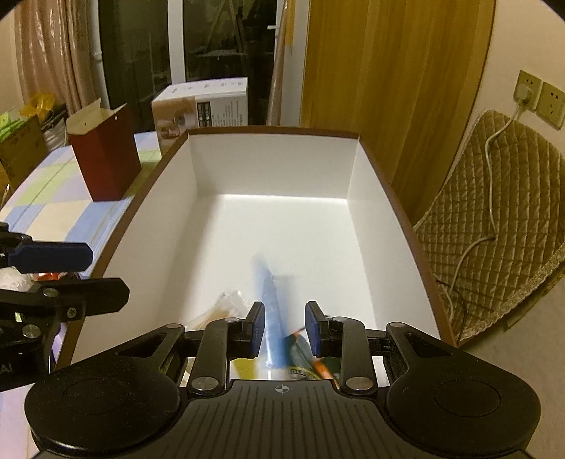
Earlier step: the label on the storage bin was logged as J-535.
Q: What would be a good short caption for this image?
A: Black gripper over an open white-lined box
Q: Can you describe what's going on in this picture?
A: A black gripper is positioned over a large open box with a white interior that holds a few items at the bottom, including something blue and white. Other boxes sit on a striped surface behind it. Wooden panels and a woven brown panel with wall sockets above it are in the background.
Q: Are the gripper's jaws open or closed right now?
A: The gripper's jaws are open.
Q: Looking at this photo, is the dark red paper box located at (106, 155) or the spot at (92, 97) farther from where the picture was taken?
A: the spot at (92, 97)
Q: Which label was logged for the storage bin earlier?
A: The storage bin's label was logged as J-535.
